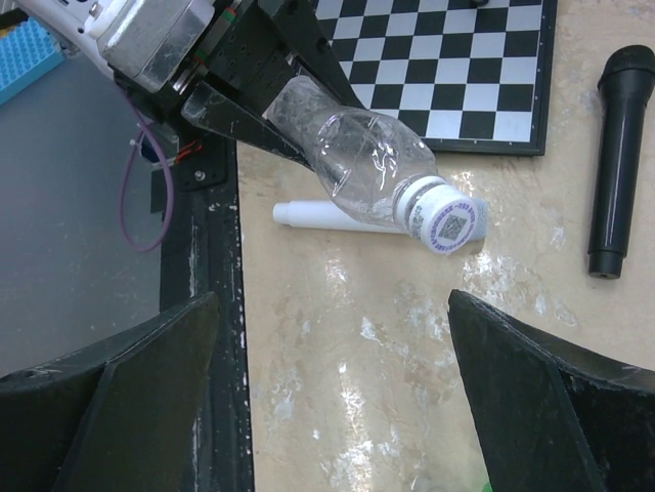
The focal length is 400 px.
Considering the chessboard at 455,69 and the bottle at 374,166, the object farther from the gripper's fingertips is the chessboard.
The way the chessboard at 455,69 must go, vertically in the frame, to land at the white cap at 437,214 is down.
The correct sideways move for the gripper to avoid the white cap at 437,214 is to the left.
Distance to the camera of the chessboard at 455,69, compared with the white cap at 437,214: farther.
